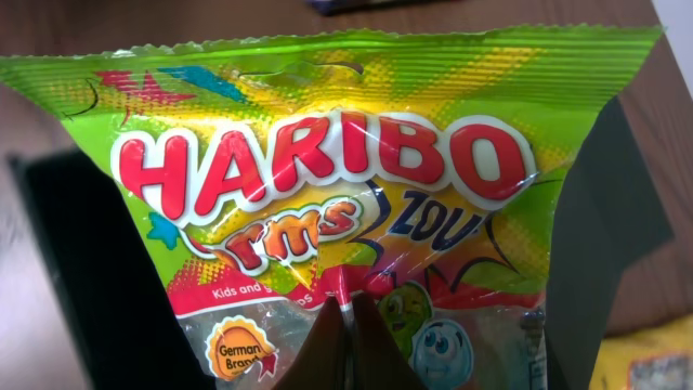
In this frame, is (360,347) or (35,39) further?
(35,39)

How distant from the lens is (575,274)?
23.8 centimetres

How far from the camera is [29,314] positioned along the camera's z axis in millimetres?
183

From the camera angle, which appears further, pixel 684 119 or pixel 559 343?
pixel 684 119

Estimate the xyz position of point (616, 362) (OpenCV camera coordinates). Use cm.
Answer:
(20.1, 12.4, 25.6)

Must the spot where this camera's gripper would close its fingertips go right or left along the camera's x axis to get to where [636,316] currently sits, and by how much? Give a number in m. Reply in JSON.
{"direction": "right", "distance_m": 0.253}

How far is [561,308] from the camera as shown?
0.670ft

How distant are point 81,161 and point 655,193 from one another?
439 millimetres

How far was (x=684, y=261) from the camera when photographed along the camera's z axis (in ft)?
1.067

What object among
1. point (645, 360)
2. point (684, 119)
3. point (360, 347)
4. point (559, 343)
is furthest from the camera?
point (684, 119)

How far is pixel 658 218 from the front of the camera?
321 millimetres

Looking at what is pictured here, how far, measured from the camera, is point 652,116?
1.109ft

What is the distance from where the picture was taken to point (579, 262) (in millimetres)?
252

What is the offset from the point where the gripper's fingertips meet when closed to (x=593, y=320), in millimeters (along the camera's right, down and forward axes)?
(168, 50, 137)

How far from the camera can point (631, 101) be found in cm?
33.3

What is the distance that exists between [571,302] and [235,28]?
10.97 inches

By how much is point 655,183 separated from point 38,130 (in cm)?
48.4

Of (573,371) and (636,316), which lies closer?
(573,371)

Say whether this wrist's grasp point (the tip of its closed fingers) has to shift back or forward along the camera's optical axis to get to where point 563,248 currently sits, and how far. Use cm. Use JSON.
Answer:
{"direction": "forward", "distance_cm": 14.7}

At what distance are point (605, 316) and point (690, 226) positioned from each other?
0.176m

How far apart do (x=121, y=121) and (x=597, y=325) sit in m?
0.289

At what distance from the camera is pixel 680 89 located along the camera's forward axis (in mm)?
355

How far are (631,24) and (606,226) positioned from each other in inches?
8.36

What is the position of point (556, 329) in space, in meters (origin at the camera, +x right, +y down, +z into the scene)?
(0.116, 0.074, 0.189)

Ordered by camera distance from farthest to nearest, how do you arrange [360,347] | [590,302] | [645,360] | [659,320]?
[659,320]
[645,360]
[590,302]
[360,347]

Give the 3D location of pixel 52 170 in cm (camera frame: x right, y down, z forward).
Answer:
(-11.6, -0.9, 13.9)

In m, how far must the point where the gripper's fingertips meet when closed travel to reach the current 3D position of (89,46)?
0.224
